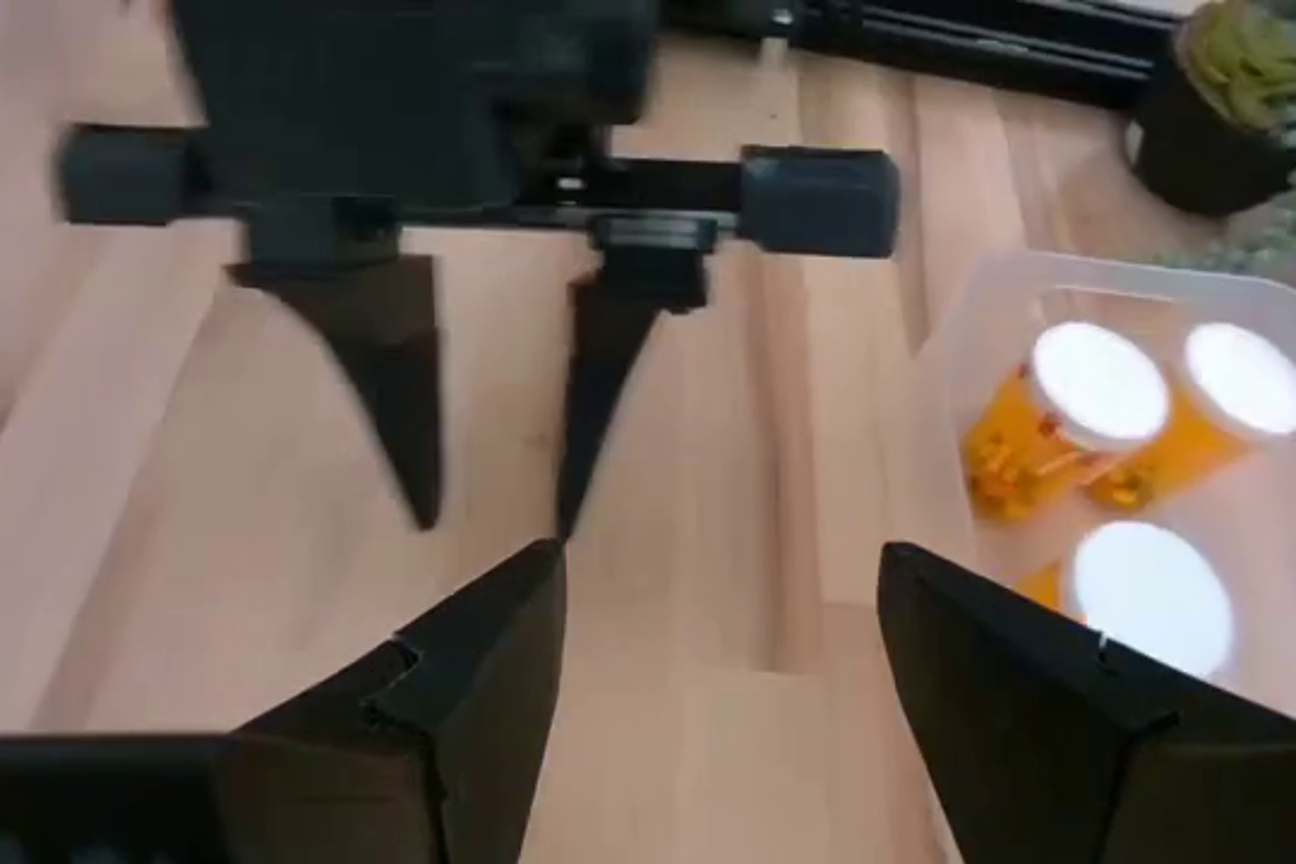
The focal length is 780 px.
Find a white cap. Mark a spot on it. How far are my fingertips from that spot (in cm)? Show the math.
Where the fingertips would meet: at (734, 569), depth ≈ 10.9 cm
White cap: at (1141, 589), depth ≈ 20.9 cm
Forward = object depth - fingertip depth = 20.9 - 10.9 = 10.0 cm
Right of the fingertips ≈ 12.0 cm
Down from the fingertips ≈ 2.3 cm
Straight-line distance = sqrt(forward^2 + right^2 + down^2) = sqrt(10.0^2 + 12.0^2 + 2.3^2) = 15.8 cm
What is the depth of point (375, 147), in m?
0.114
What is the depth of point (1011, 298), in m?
0.264
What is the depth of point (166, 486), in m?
0.253
